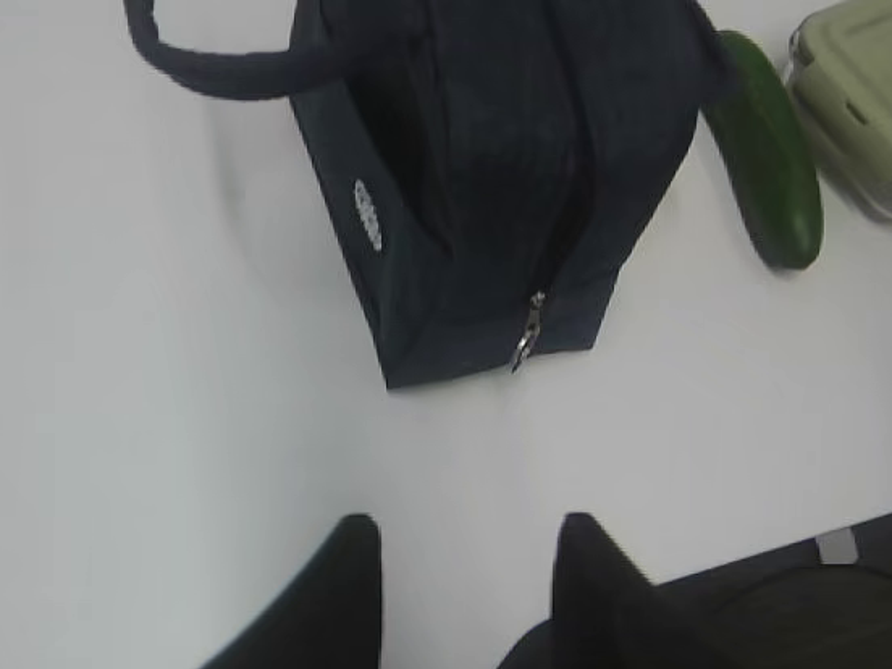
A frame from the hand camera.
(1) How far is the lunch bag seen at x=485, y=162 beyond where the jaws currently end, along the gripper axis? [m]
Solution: 0.179m
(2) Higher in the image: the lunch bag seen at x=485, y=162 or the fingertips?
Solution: the lunch bag seen at x=485, y=162
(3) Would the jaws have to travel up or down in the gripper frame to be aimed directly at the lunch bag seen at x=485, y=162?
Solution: up
